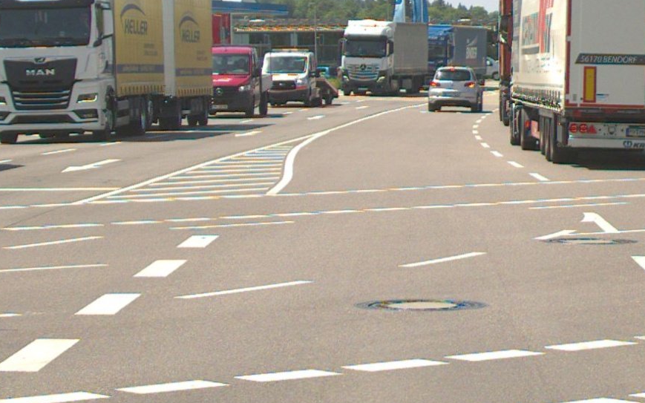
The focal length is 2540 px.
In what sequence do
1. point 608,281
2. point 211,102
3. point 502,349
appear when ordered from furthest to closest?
point 211,102, point 608,281, point 502,349

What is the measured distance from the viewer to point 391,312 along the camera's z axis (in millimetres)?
15709

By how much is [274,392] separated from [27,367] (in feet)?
5.31

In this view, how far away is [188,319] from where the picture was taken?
1546 centimetres

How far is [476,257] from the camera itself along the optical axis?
2007cm

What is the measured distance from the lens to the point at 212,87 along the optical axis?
68720mm

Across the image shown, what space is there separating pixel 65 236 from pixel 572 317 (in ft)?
27.4

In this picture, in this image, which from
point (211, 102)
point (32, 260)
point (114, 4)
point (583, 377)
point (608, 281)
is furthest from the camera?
point (211, 102)

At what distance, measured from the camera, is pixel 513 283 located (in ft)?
58.3

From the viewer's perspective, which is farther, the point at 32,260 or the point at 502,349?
the point at 32,260

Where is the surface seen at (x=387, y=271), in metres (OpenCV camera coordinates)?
(0.48, 0.52, 19.01)

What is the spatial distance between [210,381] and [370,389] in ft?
2.64

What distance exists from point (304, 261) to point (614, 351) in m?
6.48

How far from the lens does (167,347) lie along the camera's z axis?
45.6 feet

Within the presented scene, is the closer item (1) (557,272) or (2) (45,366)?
(2) (45,366)

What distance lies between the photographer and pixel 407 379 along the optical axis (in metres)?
12.4

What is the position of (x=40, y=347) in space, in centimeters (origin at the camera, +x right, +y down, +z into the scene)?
(-151, 78, 1375)

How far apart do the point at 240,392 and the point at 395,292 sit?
5144 millimetres

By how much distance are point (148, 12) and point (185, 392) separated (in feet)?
153

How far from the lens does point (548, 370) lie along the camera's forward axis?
1280 cm

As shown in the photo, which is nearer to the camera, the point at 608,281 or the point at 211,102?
the point at 608,281

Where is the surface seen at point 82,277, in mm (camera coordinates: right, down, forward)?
(-1720, 538, 18384)

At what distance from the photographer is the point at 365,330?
14.8m
